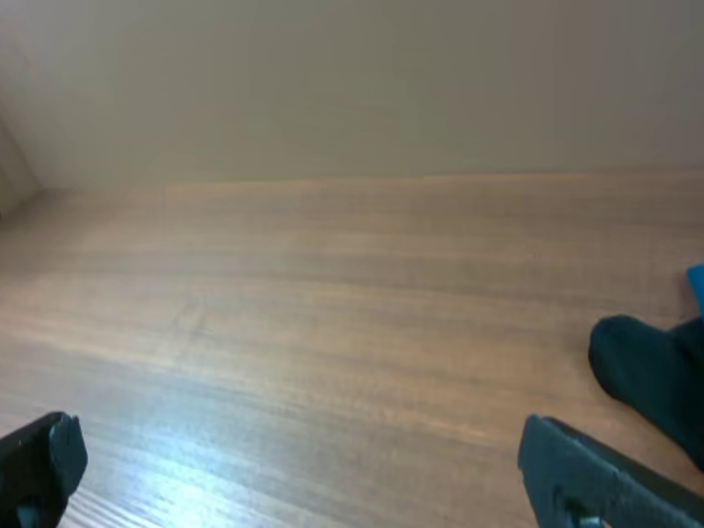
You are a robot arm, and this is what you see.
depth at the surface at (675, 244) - 46 cm
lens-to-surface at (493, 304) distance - 45 cm
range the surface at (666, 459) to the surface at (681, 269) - 19 cm
